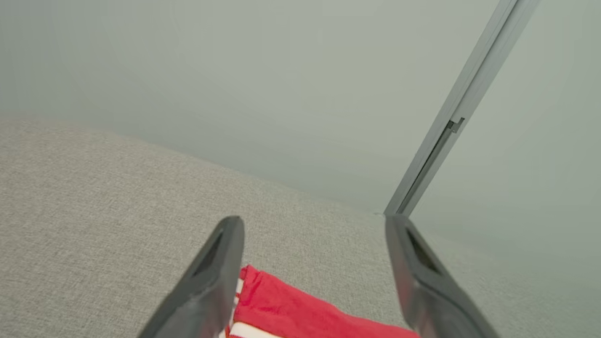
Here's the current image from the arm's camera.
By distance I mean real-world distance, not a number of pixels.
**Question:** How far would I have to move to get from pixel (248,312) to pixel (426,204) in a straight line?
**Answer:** 66 centimetres

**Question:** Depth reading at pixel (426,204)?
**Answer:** 81 centimetres

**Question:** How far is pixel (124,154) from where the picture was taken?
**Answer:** 41 centimetres

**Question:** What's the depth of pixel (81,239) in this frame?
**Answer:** 26 centimetres

